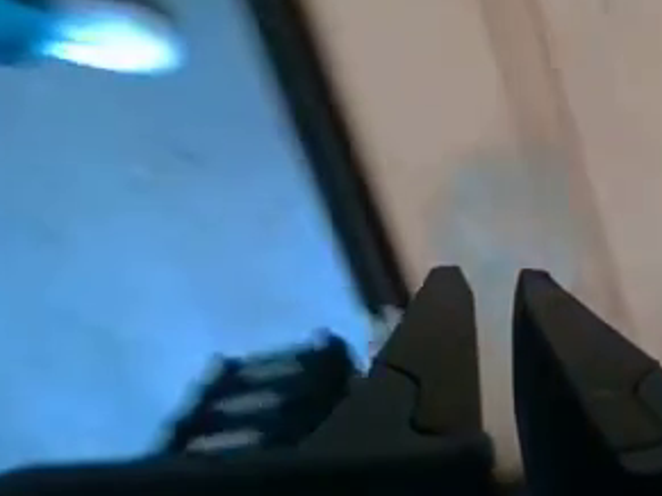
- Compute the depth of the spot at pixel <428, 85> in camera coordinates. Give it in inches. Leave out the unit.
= 13.0
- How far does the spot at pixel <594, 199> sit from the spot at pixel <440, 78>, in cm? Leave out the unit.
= 9.0
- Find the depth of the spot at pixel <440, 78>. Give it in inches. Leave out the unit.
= 12.9
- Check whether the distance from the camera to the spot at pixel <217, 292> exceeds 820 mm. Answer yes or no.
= Yes
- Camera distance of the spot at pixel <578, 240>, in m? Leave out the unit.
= 0.338
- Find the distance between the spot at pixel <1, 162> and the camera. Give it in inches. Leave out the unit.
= 50.9
